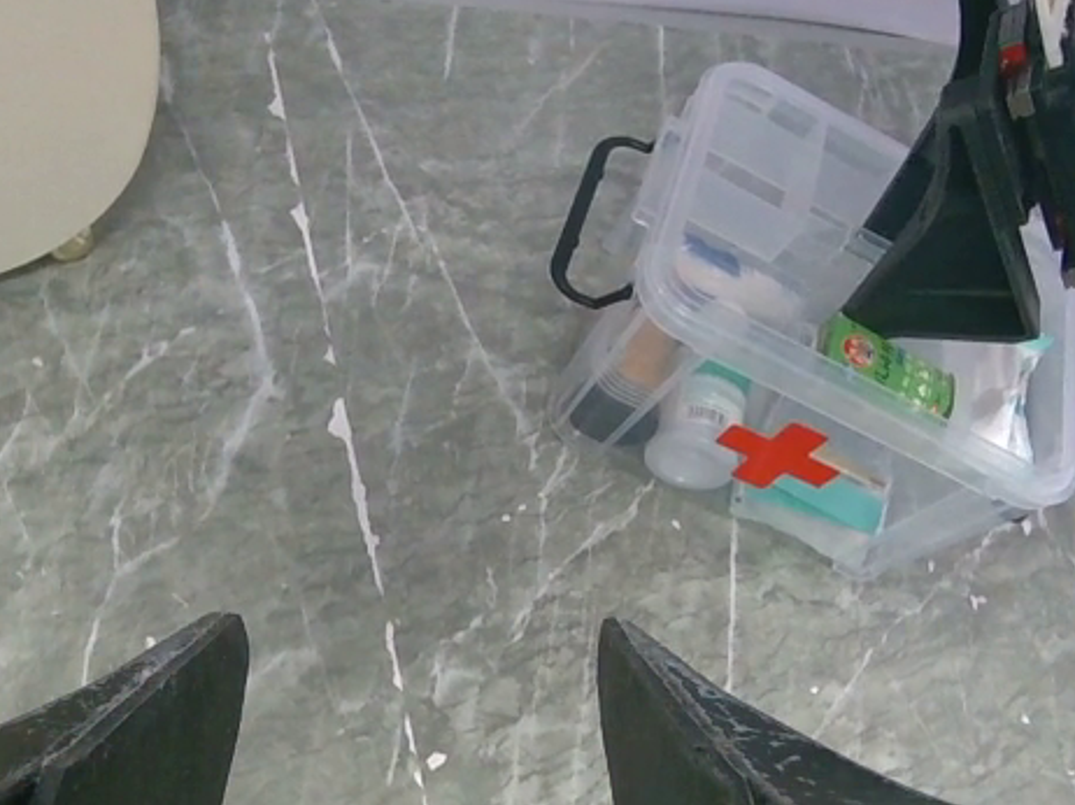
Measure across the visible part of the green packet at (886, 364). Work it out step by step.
Physical size ≈ 6.3 cm
Edge pixels: (823, 328), (953, 402)
Size in the image = √((953 − 823)² + (402 − 328)²) = 150 px
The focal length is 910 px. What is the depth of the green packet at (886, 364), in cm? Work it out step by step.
Distance from the camera = focal length × physical size ÷ size in the image = 910 × 6.3 ÷ 150 = 38.2 cm
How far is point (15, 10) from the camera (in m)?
0.280
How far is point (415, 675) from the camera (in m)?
0.402
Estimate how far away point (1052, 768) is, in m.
0.484
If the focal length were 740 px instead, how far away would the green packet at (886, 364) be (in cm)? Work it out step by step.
Distance from the camera = focal length × physical size ÷ size in the image = 740 × 6.3 ÷ 150 = 31.1 cm
